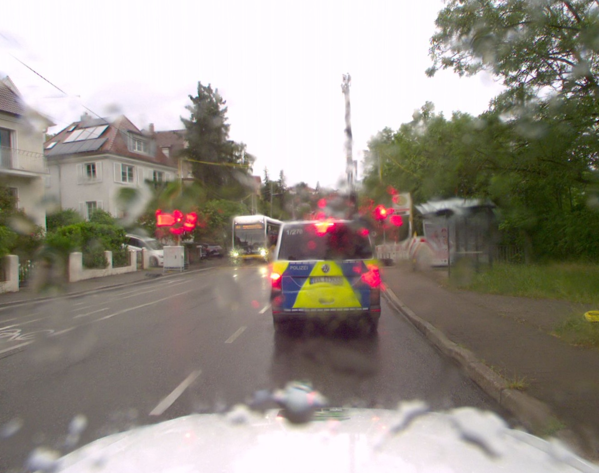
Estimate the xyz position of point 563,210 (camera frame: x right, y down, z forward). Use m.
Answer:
(10.50, -1.01, 17.28)

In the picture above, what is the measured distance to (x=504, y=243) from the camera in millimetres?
21745

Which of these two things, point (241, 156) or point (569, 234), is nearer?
point (569, 234)

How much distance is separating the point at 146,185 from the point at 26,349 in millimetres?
33990

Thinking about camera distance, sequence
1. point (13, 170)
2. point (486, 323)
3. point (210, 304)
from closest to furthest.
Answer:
1. point (486, 323)
2. point (210, 304)
3. point (13, 170)

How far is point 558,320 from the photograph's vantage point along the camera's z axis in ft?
19.4

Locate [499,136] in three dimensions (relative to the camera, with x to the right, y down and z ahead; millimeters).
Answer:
(6891, -3394, 15045)

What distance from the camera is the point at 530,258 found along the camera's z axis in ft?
62.7

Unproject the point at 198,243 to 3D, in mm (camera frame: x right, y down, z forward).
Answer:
(-8107, 557, 35459)

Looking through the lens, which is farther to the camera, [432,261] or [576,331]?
[432,261]

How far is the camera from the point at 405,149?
33857 millimetres

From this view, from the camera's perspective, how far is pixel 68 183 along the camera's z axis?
36.0 metres

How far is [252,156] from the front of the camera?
64.8m

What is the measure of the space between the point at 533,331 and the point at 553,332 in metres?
0.27

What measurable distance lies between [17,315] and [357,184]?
47106 mm

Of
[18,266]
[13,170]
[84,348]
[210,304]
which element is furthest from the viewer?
[13,170]

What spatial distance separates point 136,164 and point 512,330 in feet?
119

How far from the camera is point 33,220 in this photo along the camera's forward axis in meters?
24.1

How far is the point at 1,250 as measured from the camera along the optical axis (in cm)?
1404

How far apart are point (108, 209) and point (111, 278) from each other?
55.6 feet

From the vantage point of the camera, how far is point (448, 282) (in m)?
13.2

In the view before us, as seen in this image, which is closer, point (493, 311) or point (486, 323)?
point (486, 323)

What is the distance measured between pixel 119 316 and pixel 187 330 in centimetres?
230
